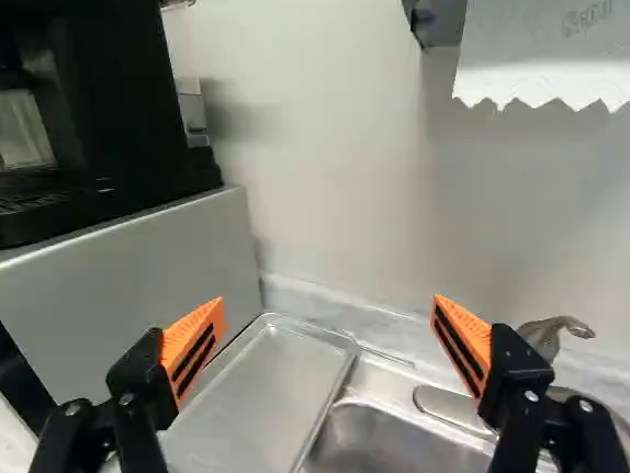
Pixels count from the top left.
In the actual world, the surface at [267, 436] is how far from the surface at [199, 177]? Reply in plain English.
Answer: Somewhere around 16 inches.
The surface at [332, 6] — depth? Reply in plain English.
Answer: The surface at [332, 6] sits about 15 inches away.
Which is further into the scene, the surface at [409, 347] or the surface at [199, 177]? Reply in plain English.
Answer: The surface at [409, 347], it's more distant.
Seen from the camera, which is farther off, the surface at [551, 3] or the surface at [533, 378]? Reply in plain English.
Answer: The surface at [551, 3], I'd say.
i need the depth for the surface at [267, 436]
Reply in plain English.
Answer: The camera is 15 inches from the surface at [267, 436].
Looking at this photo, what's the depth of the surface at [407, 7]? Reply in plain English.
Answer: Close to 8 inches.
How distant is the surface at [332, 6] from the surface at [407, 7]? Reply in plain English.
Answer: Close to 9 inches.
